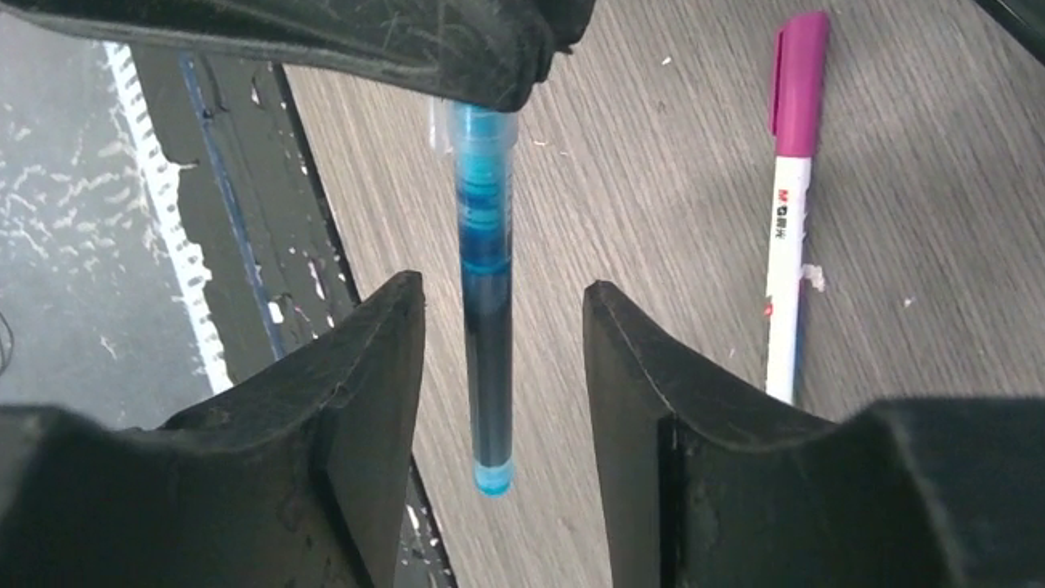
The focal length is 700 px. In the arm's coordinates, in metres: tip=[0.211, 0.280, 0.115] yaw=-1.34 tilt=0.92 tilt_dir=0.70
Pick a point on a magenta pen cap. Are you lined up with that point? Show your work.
Magenta pen cap: pixel (805, 34)
Going straight down, the gripper lands at: (660, 242)
Error right in the picture ≈ 0.047 m
Error up in the picture ≈ 0.065 m
Picture right, in the arm's axes = (cos(yaw), sin(yaw)) = (cos(-1.34), sin(-1.34)) = (0.229, -0.973)
Picture up, in the arm's axes = (-sin(yaw), cos(yaw)) = (0.973, 0.229)
Move = error right * picture right + error up * picture up = 0.047 * (0.229, -0.973) + 0.065 * (0.973, 0.229) = (0.074, -0.031) m
New position = tip + move = (0.211, 0.280) + (0.074, -0.031) = (0.285, 0.249) m
Length of the move = sqrt(0.074^2 + (-0.031)^2) = 0.080 m
Lined up (within 0.02 m)? 0.080 >= 0.02, so no
